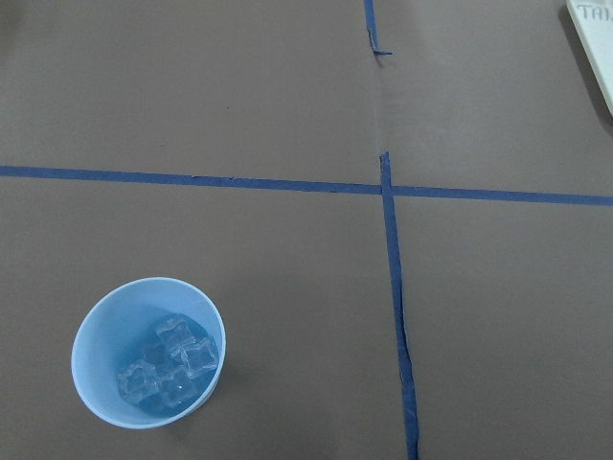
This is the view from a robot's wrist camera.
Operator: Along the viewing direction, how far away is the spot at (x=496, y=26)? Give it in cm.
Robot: Maybe 49.9 cm.
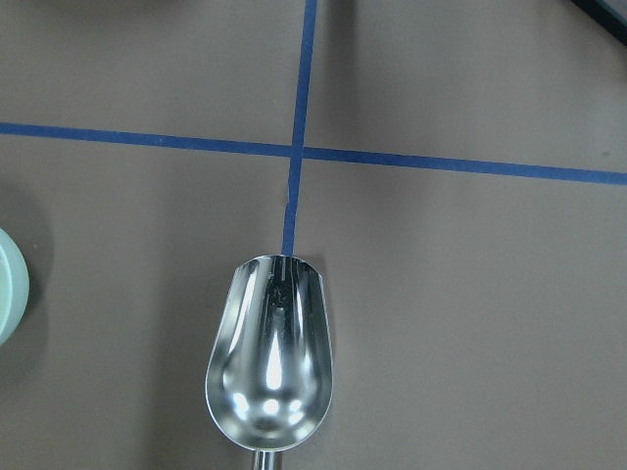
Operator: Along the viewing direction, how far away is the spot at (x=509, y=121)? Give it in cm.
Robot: Maybe 38.1 cm.
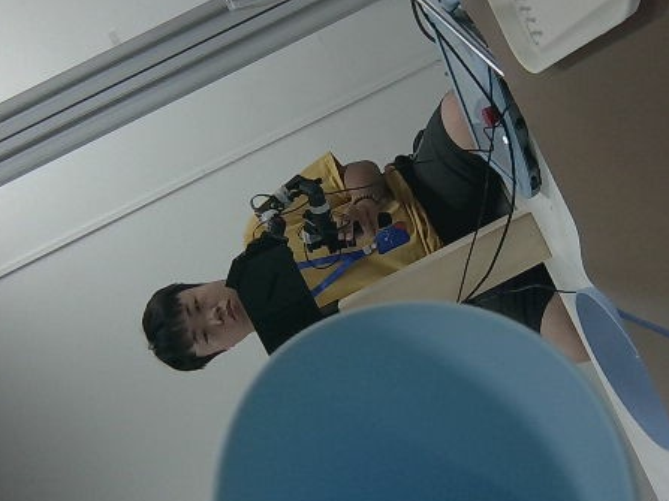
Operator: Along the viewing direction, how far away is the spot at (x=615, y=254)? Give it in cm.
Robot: Maybe 58.3 cm.
